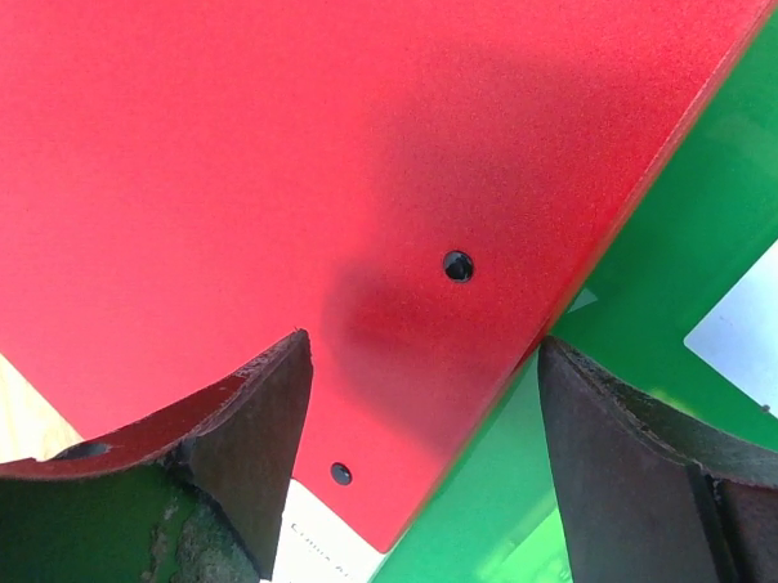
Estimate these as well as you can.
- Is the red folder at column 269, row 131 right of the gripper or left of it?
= left
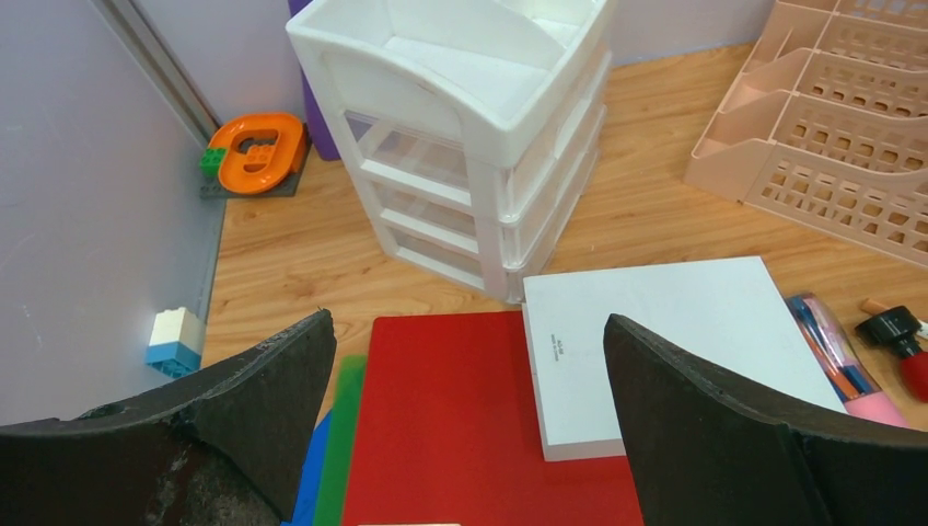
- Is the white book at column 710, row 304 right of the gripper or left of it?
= right
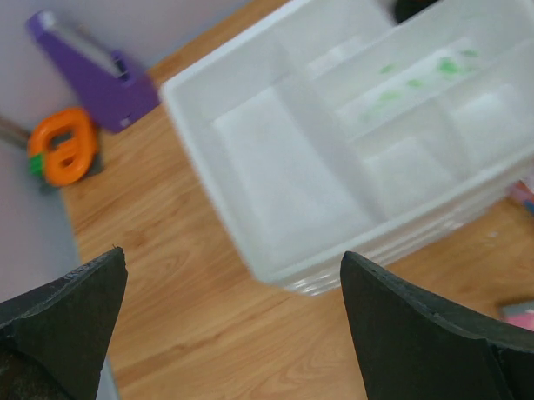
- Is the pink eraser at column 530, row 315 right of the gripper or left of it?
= right
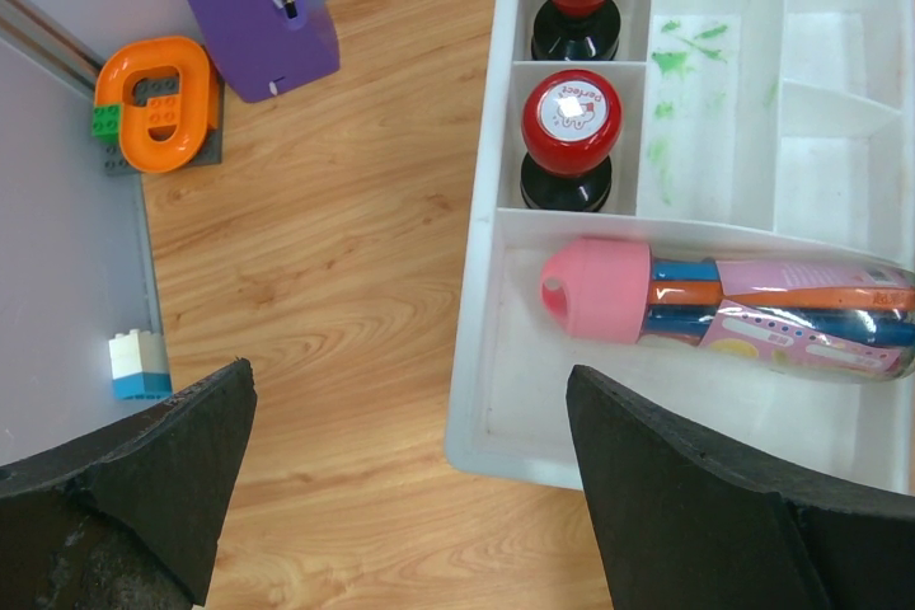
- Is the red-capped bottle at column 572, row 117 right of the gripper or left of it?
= right
